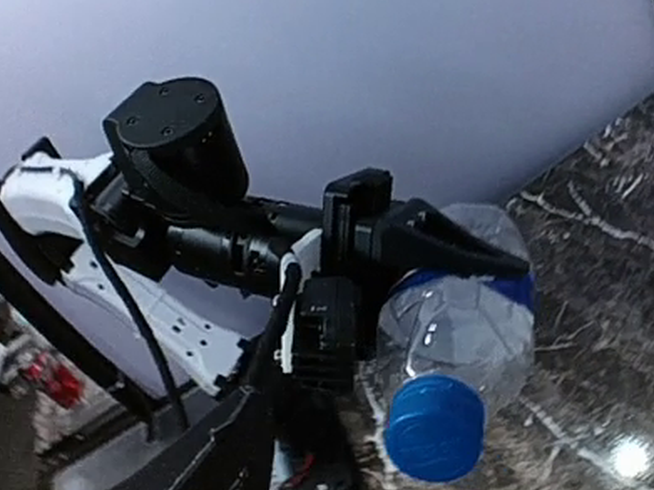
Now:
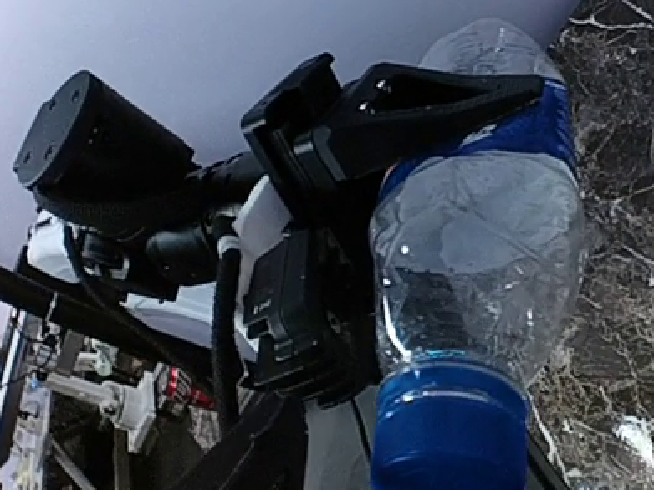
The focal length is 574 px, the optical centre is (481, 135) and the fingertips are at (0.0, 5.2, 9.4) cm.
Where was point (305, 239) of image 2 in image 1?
[350, 284]
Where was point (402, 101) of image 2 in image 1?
[435, 232]
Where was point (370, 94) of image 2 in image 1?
[414, 217]
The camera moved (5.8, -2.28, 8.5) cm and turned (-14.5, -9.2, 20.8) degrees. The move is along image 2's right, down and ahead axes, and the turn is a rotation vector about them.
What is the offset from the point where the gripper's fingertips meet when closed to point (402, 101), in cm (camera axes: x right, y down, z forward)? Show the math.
Same point in image 1: (435, 232)
Lens distortion: small
With the camera's turn undone = (435, 232) rotated by (14.5, 9.2, -20.8) degrees = (537, 82)
Disparity in x = 537 − 402 = 135 px
Pixels from centre = 537 − 481 = 56 px
Depth = (focal length × move right − pixels from centre × move ahead) / disparity = (574 × 5.8 − 56 × 8.5) / 135 = (3329.2 − 476) / 135 = 2853.2 / 135 = 21.1 cm
Right of the camera = (x − centre x) × depth / focal length = (402 − 481) × 21.1 / 574 = -2.9 cm
Down from the camera = (y − centre y) × depth / focal length = (101 − 135) × 21.1 / 574 = -1.2 cm
Offset = (right, down, depth) − fingertips = (-2.9, -1.2, 21.1) − (0.0, 5.2, 9.4) = (-2.9, -6.4, 11.7) cm
Between the fingers? no
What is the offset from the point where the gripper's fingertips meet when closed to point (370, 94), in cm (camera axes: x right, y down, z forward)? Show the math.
Same point in image 1: (414, 217)
Lens distortion: small
With the camera's turn undone = (414, 217) rotated by (14.5, 9.2, -20.8) degrees = (512, 75)
Disparity in x = 512 − 370 = 142 px
Pixels from centre = 512 − 481 = 31 px
Depth = (focal length × move right − pixels from centre × move ahead) / disparity = (574 × 5.8 − 31 × 8.5) / 142 = (3329.2 − 263.5) / 142 = 3065.7 / 142 = 21.6 cm
Right of the camera = (x − centre x) × depth / focal length = (370 − 481) × 21.6 / 574 = -4.2 cm
Down from the camera = (y − centre y) × depth / focal length = (94 − 135) × 21.6 / 574 = -1.5 cm
Offset = (right, down, depth) − fingertips = (-4.2, -1.5, 21.6) − (0.0, 5.2, 9.4) = (-4.2, -6.7, 12.2) cm
Between the fingers? no
